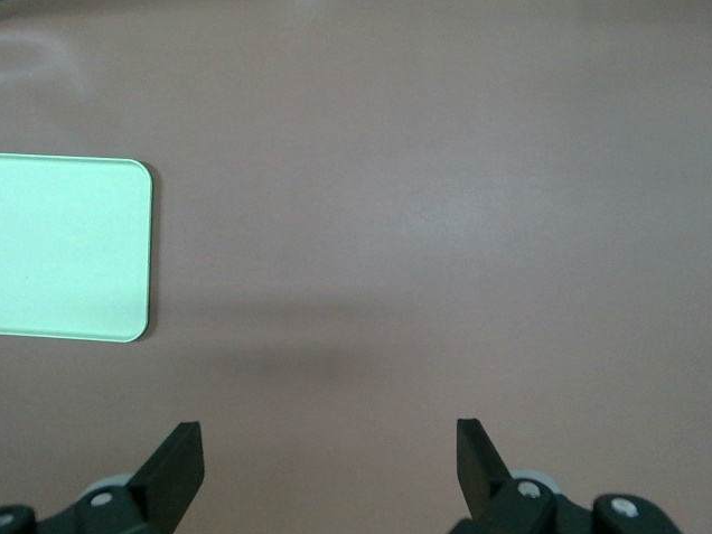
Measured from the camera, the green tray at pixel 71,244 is 63 cm away.
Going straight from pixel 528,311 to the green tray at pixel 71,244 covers 67 cm.
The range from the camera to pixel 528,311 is 60 cm.
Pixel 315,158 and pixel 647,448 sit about 62 cm from each other.
